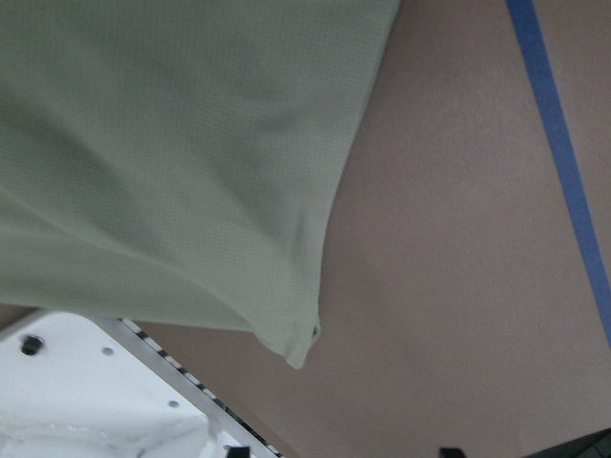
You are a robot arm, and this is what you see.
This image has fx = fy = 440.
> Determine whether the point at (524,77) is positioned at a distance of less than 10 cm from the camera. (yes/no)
No.
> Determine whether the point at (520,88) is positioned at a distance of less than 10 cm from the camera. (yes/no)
No.
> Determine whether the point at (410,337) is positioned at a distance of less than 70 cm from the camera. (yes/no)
Yes.
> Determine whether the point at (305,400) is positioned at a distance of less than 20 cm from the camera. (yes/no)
No.
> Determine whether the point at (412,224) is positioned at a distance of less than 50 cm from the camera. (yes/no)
Yes.
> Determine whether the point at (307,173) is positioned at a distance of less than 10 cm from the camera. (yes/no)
No.
